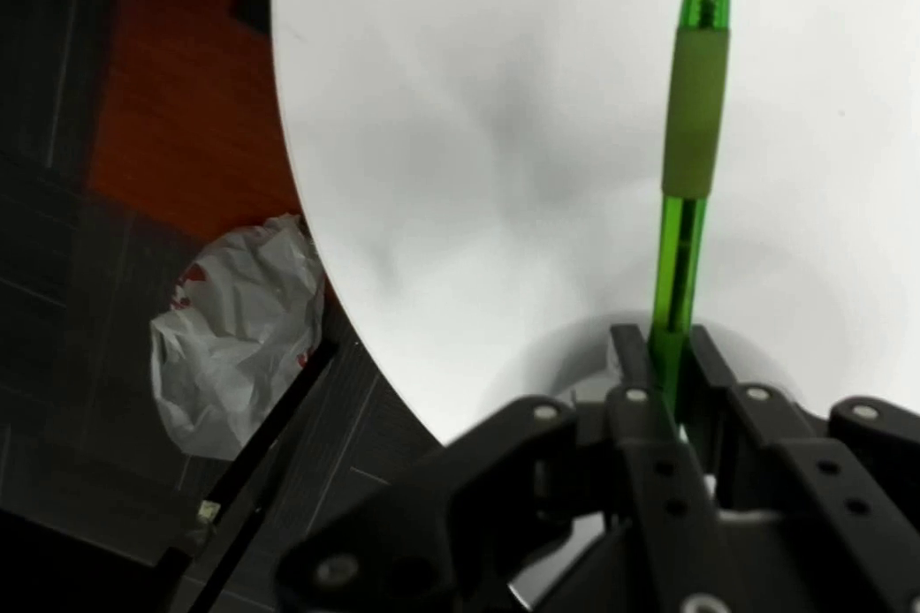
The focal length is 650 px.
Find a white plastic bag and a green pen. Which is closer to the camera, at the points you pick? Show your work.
White plastic bag: pixel (237, 333), depth ≈ 93.5 cm
Green pen: pixel (704, 15), depth ≈ 12.7 cm
Depths: 12.7 < 93.5
Closer: green pen
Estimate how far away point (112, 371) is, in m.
1.275
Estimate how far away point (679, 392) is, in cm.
15.8
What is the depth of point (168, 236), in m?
1.142
